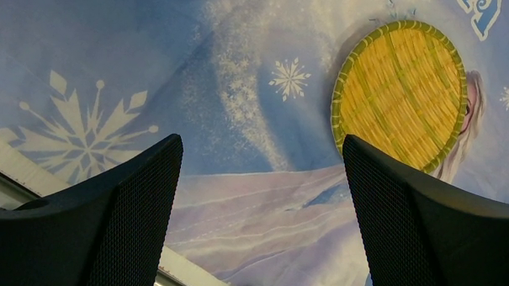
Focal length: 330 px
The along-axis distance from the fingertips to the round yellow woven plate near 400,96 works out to 0.152 m.
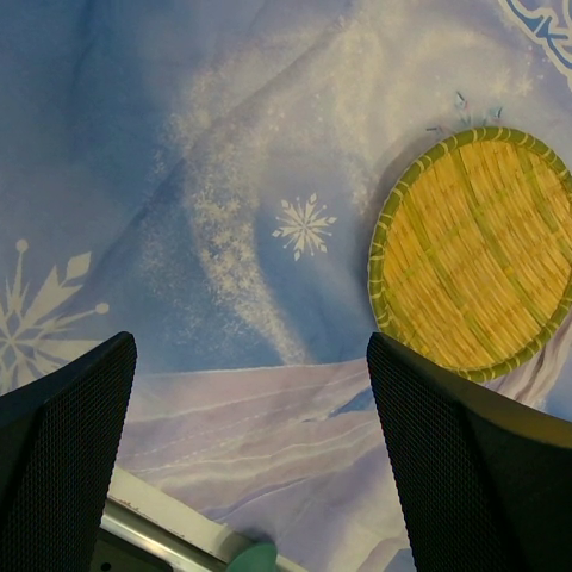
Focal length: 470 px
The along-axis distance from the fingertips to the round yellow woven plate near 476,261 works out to 0.143 m.
